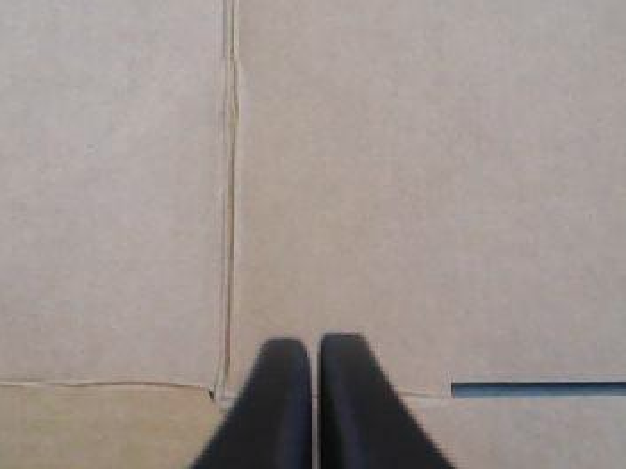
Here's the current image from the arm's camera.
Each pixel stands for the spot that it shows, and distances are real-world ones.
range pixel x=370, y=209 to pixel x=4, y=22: 5.2 inches
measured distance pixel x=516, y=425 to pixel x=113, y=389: 4.3 inches
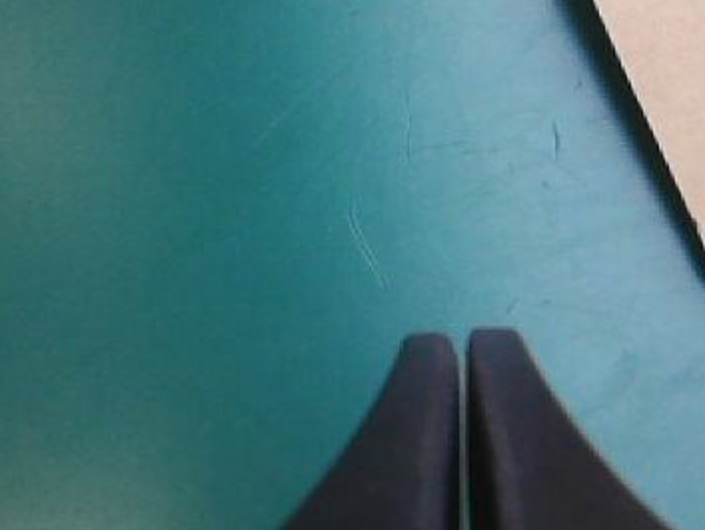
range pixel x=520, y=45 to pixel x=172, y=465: 5.3 inches
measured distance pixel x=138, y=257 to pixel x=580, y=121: 4.6 inches
